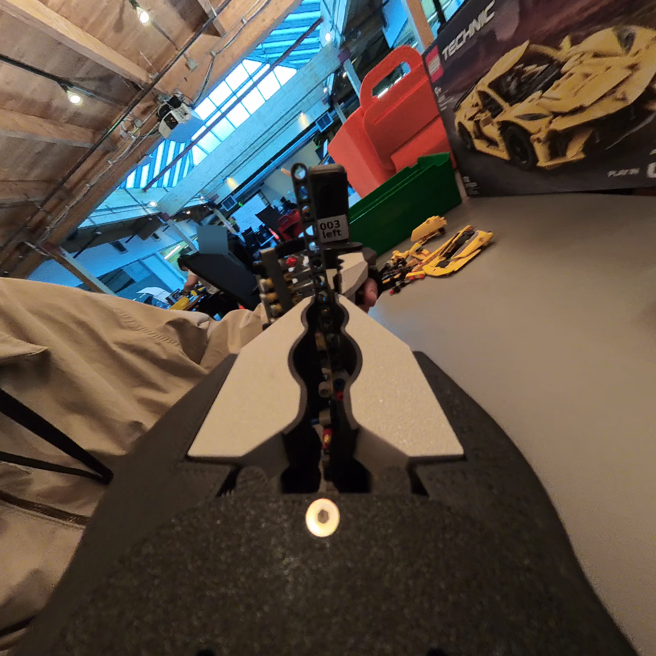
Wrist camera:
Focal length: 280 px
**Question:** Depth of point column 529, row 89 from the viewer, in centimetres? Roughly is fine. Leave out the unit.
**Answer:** 34

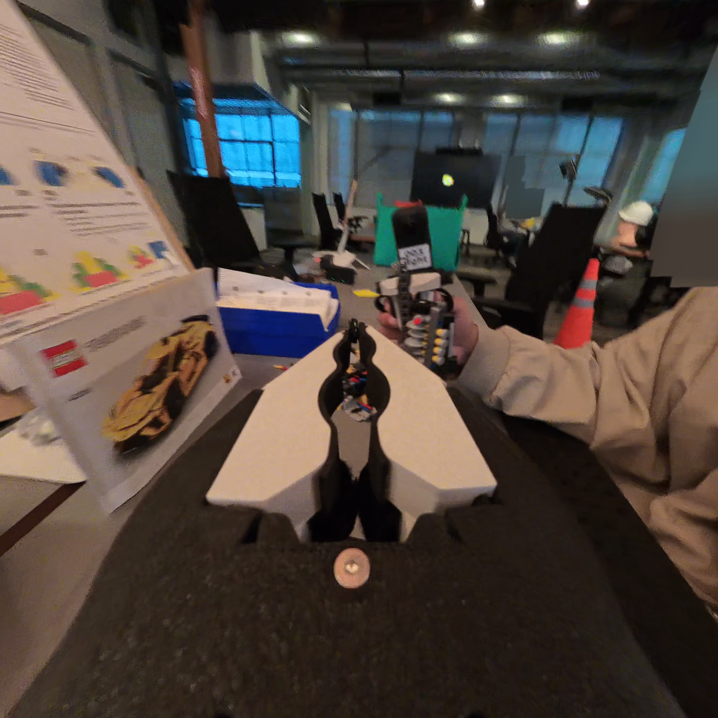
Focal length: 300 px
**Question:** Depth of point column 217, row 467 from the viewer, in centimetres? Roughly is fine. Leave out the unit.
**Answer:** 7

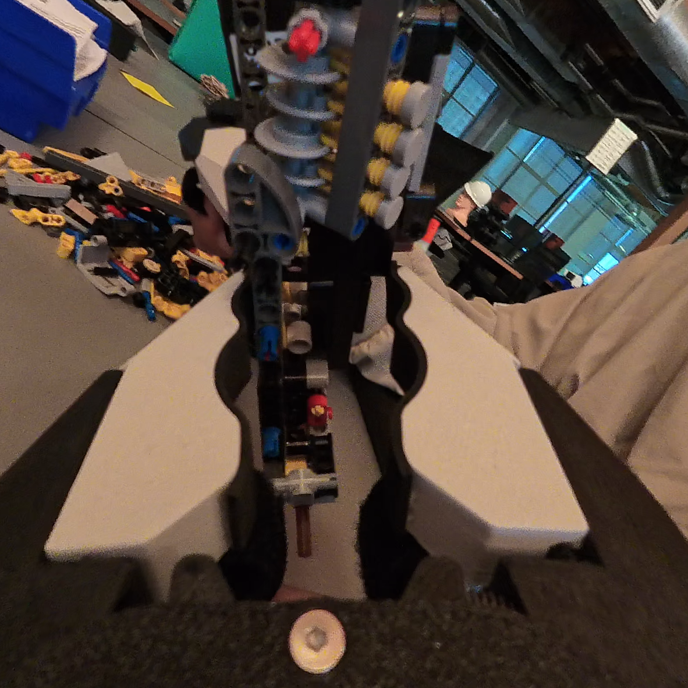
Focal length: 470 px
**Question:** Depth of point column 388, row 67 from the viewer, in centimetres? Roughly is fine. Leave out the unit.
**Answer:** 8

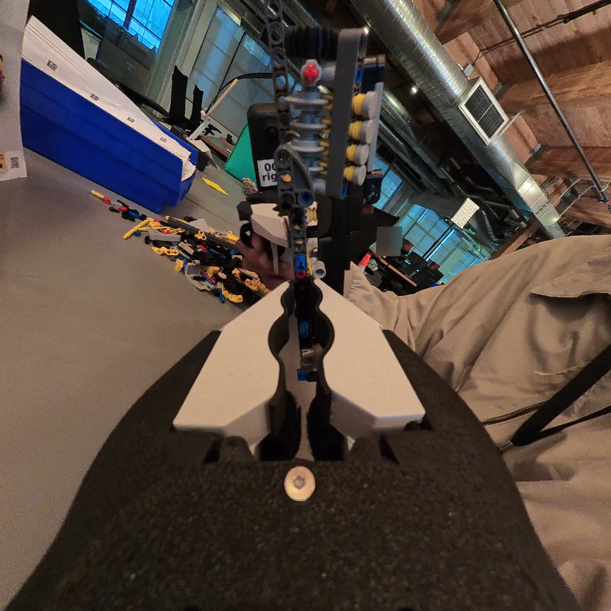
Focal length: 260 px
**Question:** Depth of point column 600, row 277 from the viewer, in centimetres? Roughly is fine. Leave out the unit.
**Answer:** 33

